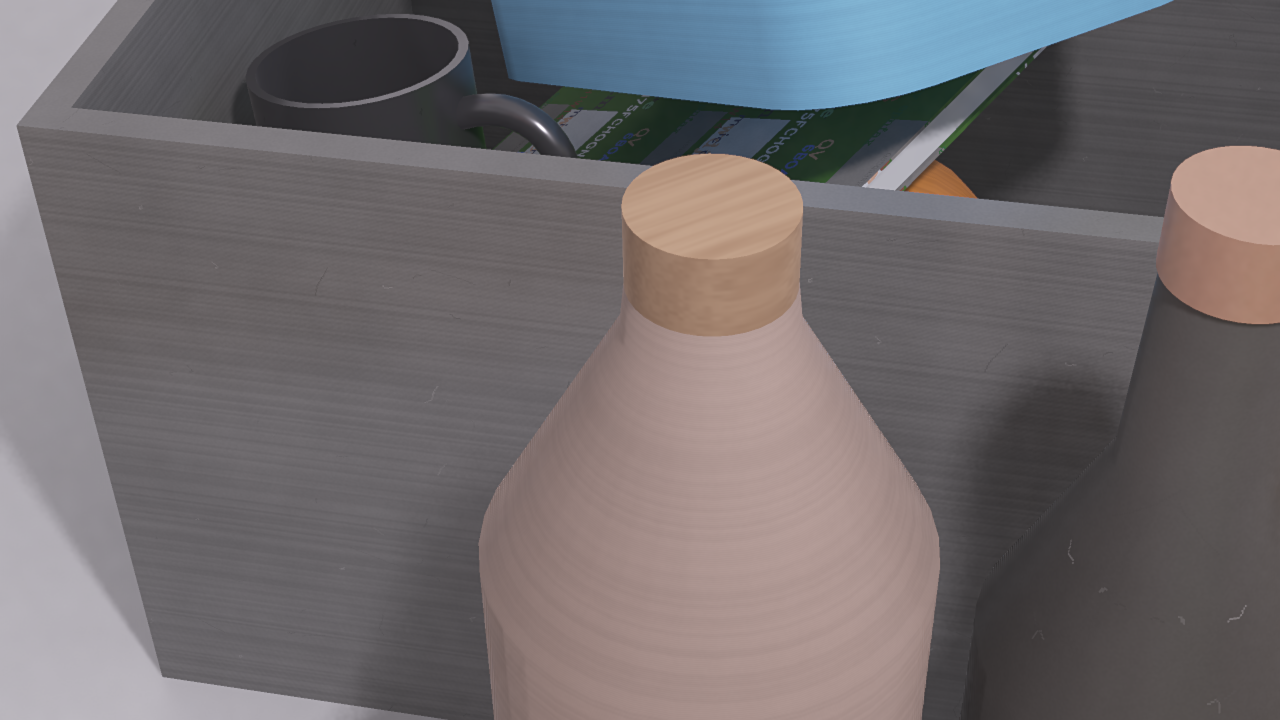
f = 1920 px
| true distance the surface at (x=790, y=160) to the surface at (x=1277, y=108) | 10.4 inches |
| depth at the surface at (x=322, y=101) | 24.7 inches |
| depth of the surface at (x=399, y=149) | 19.5 inches |
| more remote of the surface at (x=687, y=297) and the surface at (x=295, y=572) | the surface at (x=295, y=572) |
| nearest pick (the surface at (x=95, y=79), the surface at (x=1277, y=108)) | the surface at (x=95, y=79) |
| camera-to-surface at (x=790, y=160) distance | 23.1 inches |
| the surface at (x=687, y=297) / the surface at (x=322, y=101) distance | 13.5 inches |
